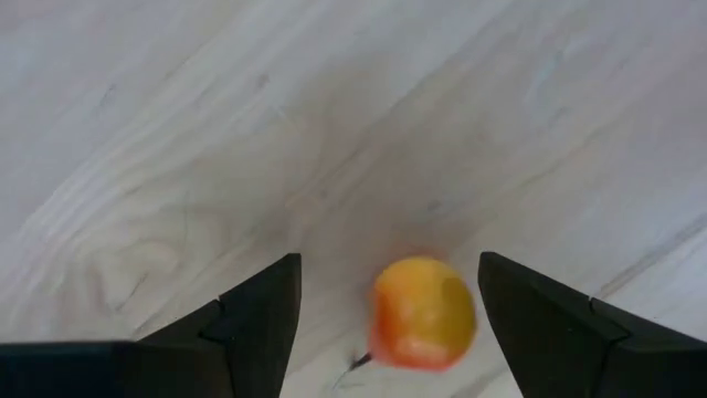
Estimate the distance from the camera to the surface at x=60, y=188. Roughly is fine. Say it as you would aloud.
Ten centimetres.
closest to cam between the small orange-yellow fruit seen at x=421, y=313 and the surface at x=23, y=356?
The surface at x=23, y=356.
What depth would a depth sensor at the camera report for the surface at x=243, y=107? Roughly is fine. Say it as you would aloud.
Ten centimetres.
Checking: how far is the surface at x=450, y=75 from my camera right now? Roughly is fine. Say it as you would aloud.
Ten centimetres.
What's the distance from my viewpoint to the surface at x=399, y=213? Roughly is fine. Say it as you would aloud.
Eleven centimetres.
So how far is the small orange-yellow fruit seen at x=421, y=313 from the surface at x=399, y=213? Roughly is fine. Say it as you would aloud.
Three centimetres.
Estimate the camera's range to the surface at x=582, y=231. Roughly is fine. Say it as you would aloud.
Twelve centimetres.
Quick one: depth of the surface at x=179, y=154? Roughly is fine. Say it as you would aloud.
Ten centimetres.
